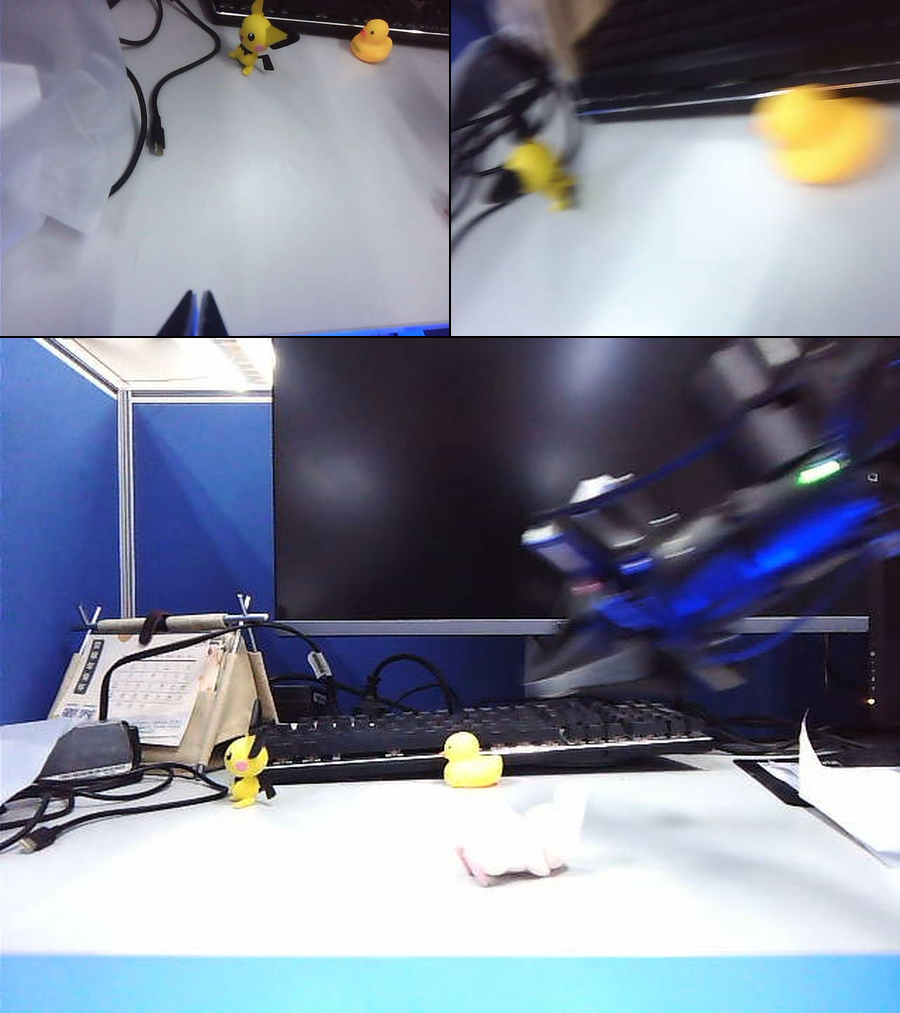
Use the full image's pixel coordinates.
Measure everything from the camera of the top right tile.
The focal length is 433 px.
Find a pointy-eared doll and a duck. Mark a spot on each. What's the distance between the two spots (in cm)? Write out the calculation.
Pointy-eared doll: at (540, 171), depth ≈ 27.7 cm
Duck: at (821, 132), depth ≈ 19.9 cm
Offset across the image ≈ 15.7 cm
Depth offset = 27.7 − 19.9 = 7.8 cm
Straight-line distance = √(offset across the image² + depth offset²) = √(15.7² + 7.8²) = 17.5 cm
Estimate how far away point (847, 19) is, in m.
0.21
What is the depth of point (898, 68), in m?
0.20
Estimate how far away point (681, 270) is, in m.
0.23
